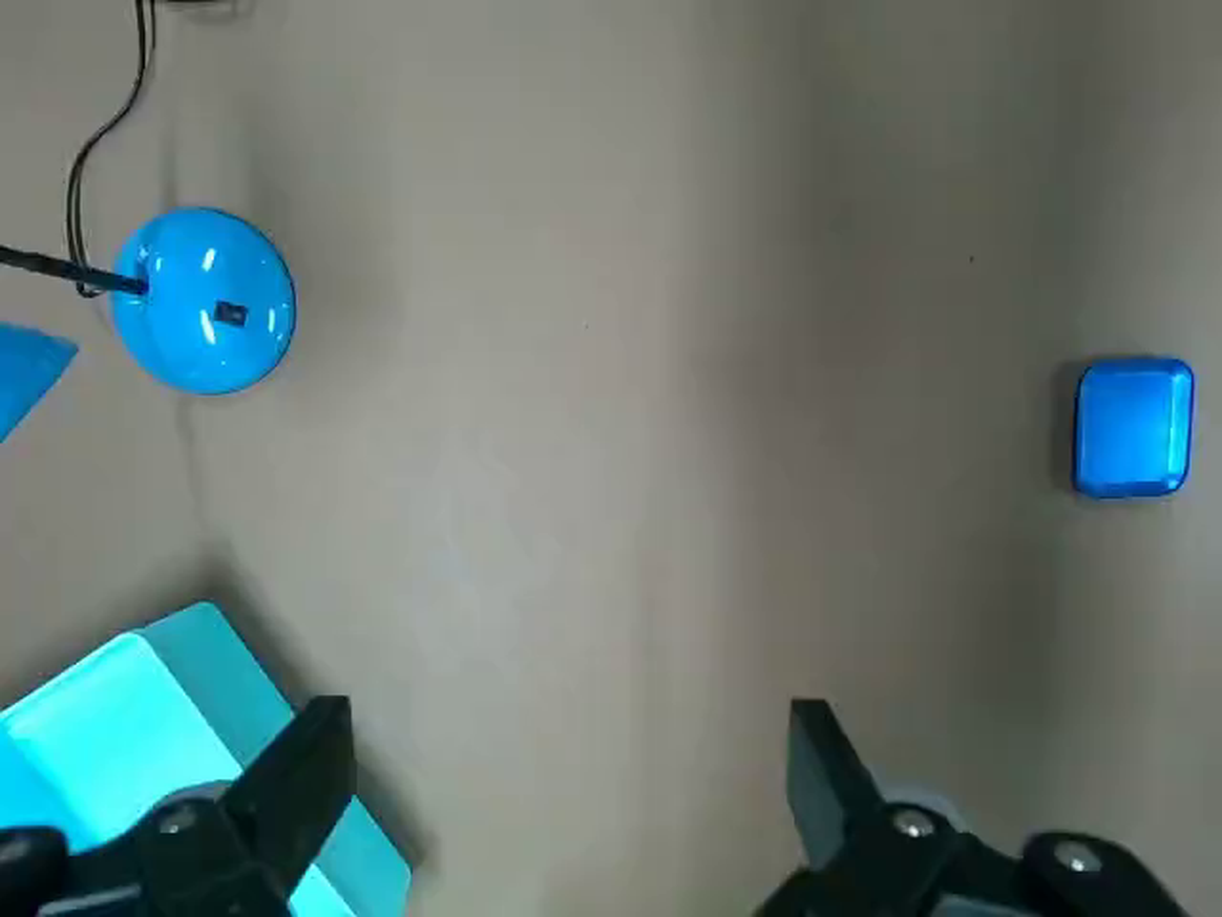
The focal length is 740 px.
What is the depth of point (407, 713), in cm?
63.1
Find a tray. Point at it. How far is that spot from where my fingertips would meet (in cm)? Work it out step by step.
Where the fingertips would meet: pixel (575, 709), depth: about 15.6 cm
Tray: pixel (1135, 430), depth: about 55.9 cm
Forward = object depth - fingertip depth = 55.9 - 15.6 = 40.3 cm
Right of the fingertips: about 40.5 cm
Down from the fingertips: about -8.0 cm
Distance = sqrt(forward^2 + right^2 + down^2) = sqrt(40.3^2 + 40.5^2 + (-8.0)^2) = 57.7 cm
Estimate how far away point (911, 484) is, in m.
0.598
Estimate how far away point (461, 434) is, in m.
0.595
